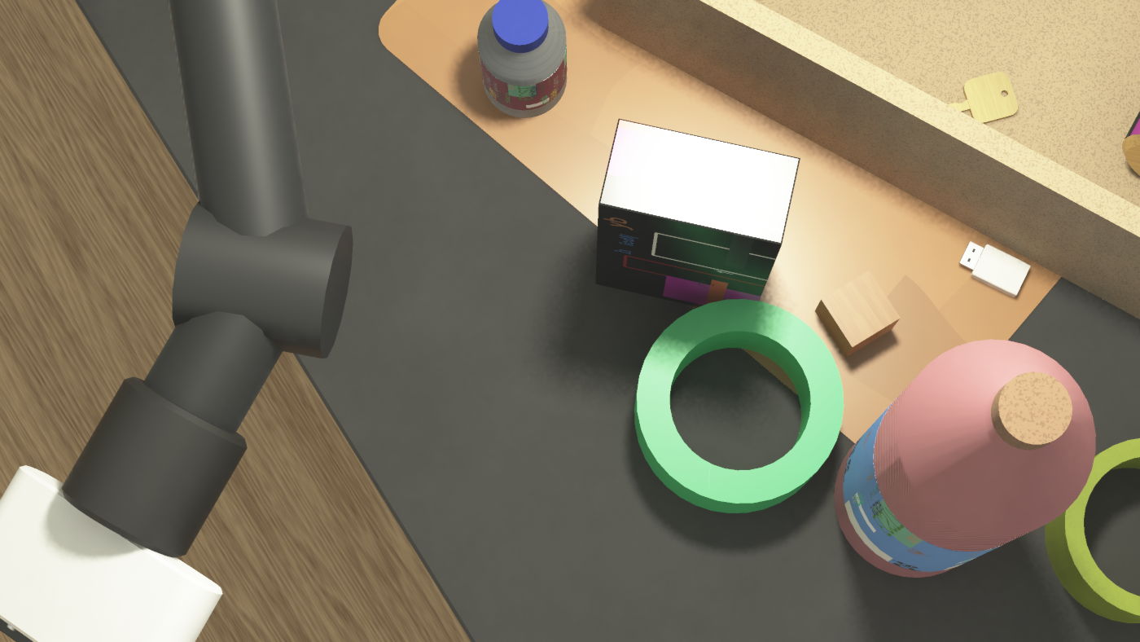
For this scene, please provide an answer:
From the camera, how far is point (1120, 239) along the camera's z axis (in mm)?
1063

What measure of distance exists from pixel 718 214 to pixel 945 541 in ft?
0.62

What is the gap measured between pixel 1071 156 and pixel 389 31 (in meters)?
0.40

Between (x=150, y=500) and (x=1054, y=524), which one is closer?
(x=150, y=500)

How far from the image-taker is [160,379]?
942 millimetres

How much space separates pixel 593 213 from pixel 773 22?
0.17m

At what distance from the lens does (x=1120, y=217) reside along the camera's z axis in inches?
41.21

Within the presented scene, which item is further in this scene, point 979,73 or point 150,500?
point 979,73

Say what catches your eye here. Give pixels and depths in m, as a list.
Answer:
- key [988,98]: 1.179 m
- bottle [523,56]: 1.104 m

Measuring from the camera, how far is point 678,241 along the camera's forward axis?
1.03 meters

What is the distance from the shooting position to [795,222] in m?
1.17

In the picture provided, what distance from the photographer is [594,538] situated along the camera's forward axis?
1.14 metres

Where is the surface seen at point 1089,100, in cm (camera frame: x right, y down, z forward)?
(29.9, -12.7, 118.2)

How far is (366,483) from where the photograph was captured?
1.92 meters

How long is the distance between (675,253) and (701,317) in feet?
0.23

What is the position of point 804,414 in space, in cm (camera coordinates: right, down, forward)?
(13.0, 5.2, 113.4)

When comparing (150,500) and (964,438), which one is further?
(150,500)

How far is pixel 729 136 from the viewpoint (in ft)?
3.88
